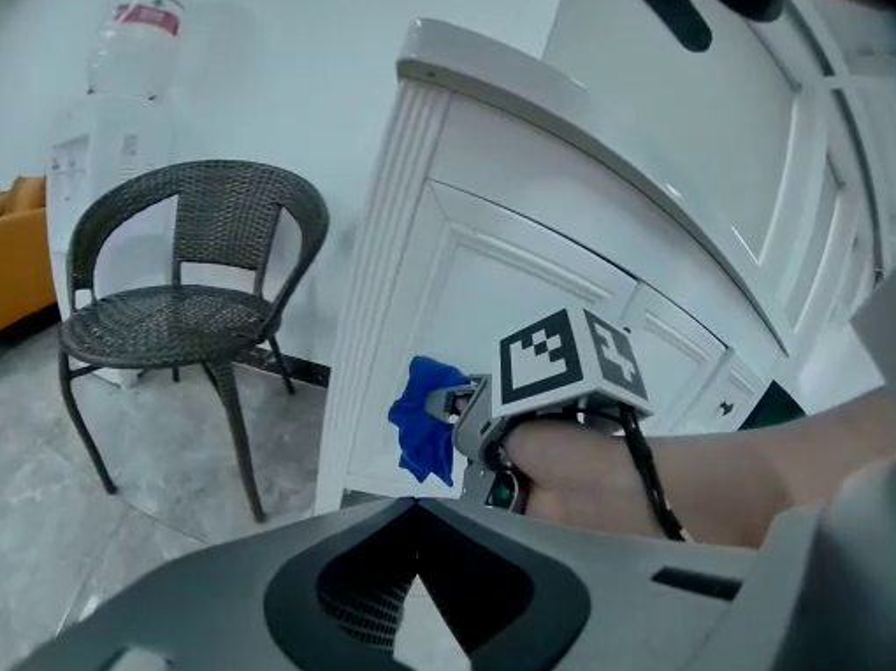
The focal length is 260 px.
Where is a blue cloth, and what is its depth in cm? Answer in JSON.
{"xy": [424, 436], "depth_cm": 28.3}
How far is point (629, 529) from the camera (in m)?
0.103
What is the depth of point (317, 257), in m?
0.713
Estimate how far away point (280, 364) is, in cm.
77.6
